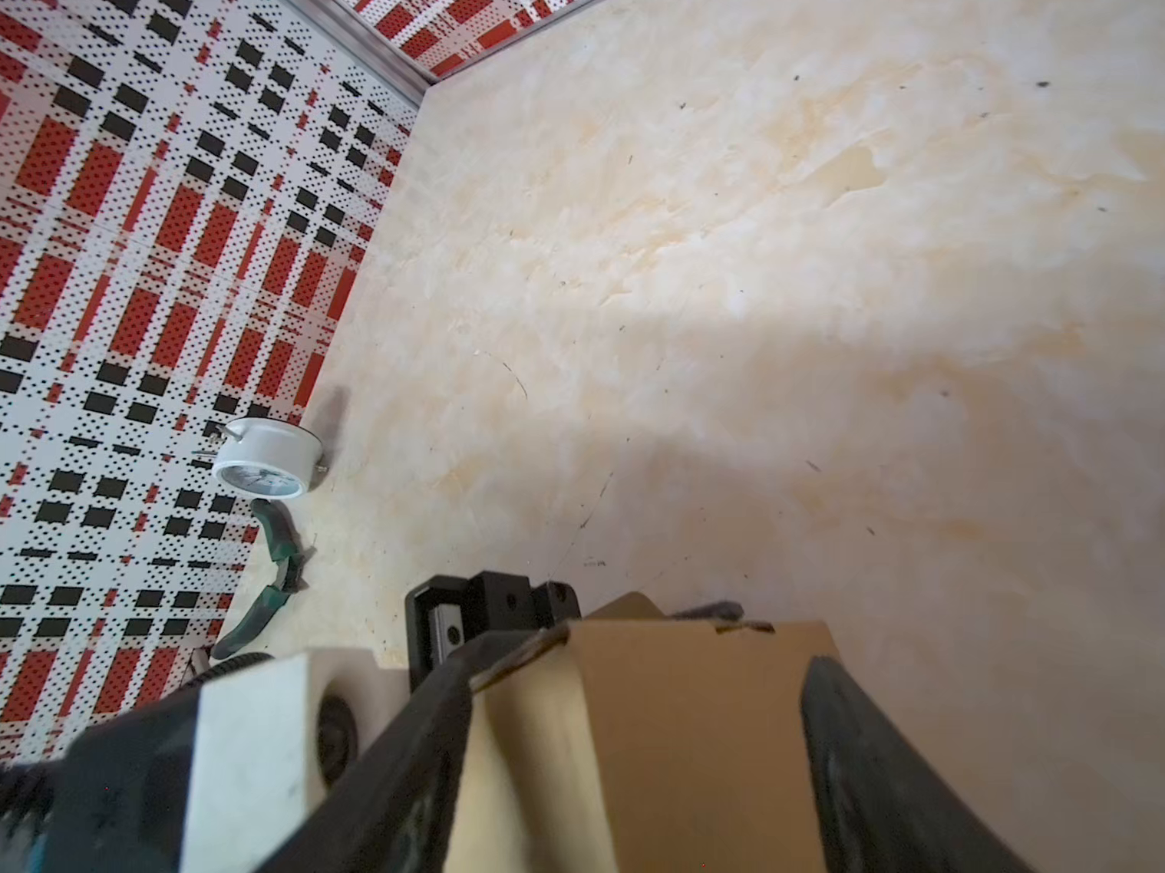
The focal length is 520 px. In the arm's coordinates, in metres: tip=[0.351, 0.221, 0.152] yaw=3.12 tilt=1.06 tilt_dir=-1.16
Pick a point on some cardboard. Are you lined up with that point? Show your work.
Cardboard: at (637, 759)
Spot straight below the gripper: (847, 679)
Offset right in the image ≈ 0.000 m
Offset up in the image ≈ -0.010 m
Image right, in the arm's axes = (cos(yaw), sin(yaw)) = (cos(3.12), sin(3.12)) = (-1.000, 0.022)
Image up, in the arm's axes = (-sin(yaw), cos(yaw)) = (-0.022, -1.000)
Move = offset right × image right + offset up × image up = 0.000 × (-1.000, 0.022) + (-0.010) × (-0.022, -1.000) = (0.000, 0.010) m
Target = tip + move = (0.351, 0.221) + (0.000, 0.010) = (0.351, 0.231) m
Distance to move = √(0.000² + 0.010²) = 0.010 m
Lined up (within 0.02 m)? 0.010 < 0.02, so yes
